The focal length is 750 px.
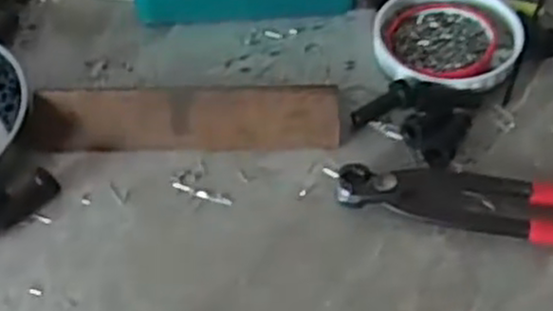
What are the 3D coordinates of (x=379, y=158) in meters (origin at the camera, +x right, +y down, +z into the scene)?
(0.060, 0.002, 0.440)

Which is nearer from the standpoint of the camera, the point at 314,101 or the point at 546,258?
the point at 546,258

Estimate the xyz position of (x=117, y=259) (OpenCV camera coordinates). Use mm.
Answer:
(-87, 56, 401)

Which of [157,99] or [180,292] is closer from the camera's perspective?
[180,292]

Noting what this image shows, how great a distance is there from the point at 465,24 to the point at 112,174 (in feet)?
0.81

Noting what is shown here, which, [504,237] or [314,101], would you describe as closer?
[504,237]

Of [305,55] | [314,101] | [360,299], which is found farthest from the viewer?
[305,55]

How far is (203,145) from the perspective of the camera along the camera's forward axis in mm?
446

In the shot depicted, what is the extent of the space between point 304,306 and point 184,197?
0.314 feet

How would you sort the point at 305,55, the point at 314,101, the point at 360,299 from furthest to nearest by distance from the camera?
1. the point at 305,55
2. the point at 314,101
3. the point at 360,299

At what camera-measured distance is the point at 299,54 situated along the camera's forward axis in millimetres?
499

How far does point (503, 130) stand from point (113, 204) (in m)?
0.23

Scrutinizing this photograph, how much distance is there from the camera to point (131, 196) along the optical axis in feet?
1.40

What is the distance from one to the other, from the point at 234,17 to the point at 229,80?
0.212ft

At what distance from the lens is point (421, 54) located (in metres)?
0.48

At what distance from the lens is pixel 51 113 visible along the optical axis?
44.7cm

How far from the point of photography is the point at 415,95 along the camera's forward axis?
0.46 m

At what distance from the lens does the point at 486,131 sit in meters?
0.45

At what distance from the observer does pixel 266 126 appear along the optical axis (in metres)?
0.44

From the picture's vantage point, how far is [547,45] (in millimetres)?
476

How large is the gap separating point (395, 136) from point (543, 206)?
9.1cm

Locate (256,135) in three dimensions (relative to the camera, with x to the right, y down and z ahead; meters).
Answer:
(-0.012, -0.012, 0.441)

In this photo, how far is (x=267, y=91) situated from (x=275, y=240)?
0.298ft
